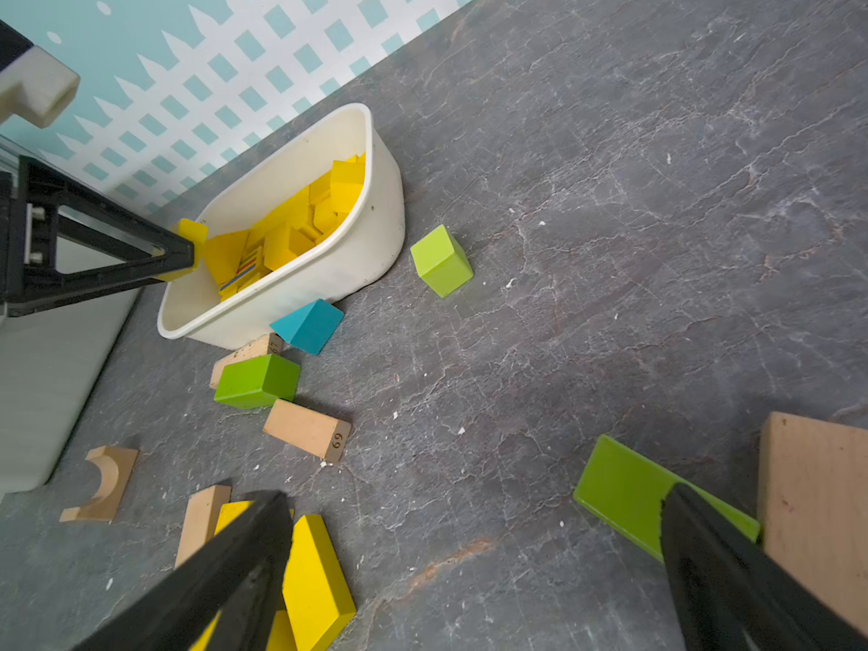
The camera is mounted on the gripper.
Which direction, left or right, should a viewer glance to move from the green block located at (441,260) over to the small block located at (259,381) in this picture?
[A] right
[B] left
B

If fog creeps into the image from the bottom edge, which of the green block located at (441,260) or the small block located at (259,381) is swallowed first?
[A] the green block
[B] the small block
B

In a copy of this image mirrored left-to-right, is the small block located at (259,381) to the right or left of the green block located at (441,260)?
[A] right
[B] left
A

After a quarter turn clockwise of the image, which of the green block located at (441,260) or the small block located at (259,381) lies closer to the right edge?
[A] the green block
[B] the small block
A

